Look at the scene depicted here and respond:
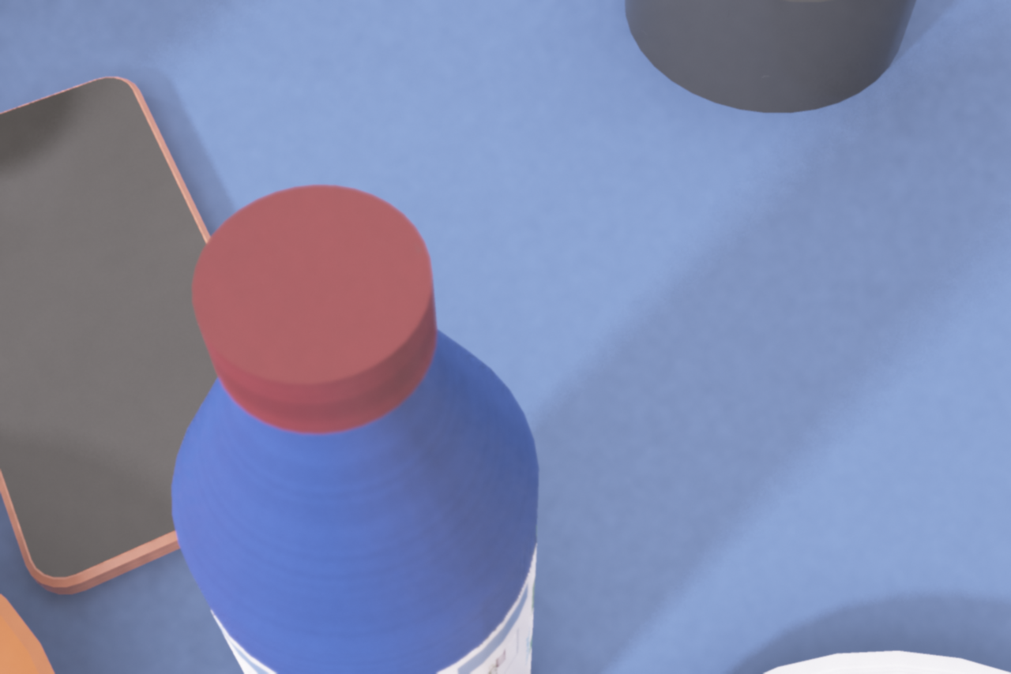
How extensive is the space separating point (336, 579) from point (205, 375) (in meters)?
0.186

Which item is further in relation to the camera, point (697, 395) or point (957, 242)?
point (957, 242)

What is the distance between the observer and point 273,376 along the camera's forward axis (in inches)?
6.34

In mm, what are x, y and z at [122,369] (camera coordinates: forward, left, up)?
(368, 105, -9)

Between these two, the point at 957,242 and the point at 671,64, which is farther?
the point at 671,64

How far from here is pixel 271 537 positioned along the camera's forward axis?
0.191 m

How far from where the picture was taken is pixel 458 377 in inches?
7.69

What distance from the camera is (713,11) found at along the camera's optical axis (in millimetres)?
399

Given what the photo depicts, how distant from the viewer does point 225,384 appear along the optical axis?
0.172 meters

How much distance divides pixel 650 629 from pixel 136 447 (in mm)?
142

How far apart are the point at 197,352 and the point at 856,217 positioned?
197 mm

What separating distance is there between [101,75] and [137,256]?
0.081 meters

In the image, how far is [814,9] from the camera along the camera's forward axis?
38.8 cm

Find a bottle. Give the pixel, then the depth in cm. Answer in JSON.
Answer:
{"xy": [351, 454], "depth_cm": 18.0}

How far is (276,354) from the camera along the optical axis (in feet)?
0.534

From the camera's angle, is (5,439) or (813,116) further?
(813,116)

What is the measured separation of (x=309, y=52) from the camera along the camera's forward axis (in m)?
0.440

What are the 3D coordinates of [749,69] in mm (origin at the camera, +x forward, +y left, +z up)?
(411, -74, 82)
